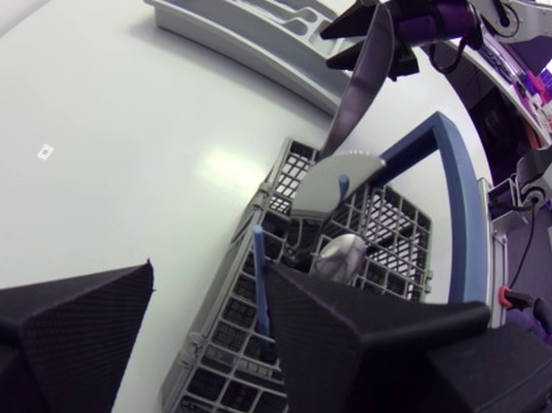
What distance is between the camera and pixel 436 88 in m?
0.62

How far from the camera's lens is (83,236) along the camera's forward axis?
0.24 metres

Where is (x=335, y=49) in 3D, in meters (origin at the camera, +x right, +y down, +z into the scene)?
(0.108, -0.256, 0.440)

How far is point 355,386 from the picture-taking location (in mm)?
45

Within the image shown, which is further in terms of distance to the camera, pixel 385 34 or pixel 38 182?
pixel 38 182

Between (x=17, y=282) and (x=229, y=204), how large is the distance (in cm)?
23.3

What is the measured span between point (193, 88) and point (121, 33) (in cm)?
16.5

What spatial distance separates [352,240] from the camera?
16.5cm

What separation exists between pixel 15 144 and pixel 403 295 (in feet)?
1.35

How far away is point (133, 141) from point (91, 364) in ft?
0.93

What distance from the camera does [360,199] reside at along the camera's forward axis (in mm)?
215

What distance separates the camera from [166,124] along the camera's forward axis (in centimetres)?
31.9

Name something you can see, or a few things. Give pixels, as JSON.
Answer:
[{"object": "thin blue stick", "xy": [261, 280]}]

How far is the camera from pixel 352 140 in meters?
0.41

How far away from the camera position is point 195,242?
27.9cm

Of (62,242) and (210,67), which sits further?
(210,67)

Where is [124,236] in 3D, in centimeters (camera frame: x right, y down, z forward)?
(-14.2, 2.9, 25.5)

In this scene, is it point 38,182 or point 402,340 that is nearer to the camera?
point 402,340
